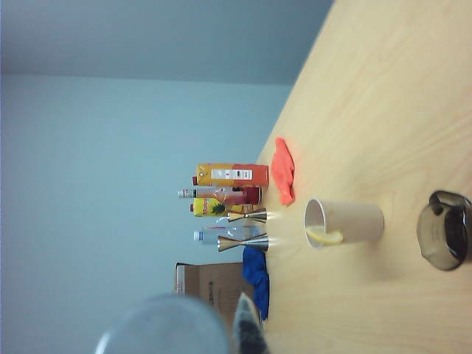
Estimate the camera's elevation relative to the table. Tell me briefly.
The camera is at 27.6 cm.
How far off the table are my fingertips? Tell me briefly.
The tips are 26.9 cm up.
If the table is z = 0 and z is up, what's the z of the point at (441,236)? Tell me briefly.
It's 3.8 cm up.
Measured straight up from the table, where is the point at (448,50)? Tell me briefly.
Its height is 0.0 cm.
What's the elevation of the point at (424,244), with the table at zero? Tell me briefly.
Its height is 5.4 cm.
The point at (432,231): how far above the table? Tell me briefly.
Its height is 4.6 cm.
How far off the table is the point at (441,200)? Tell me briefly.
Its height is 4.1 cm.
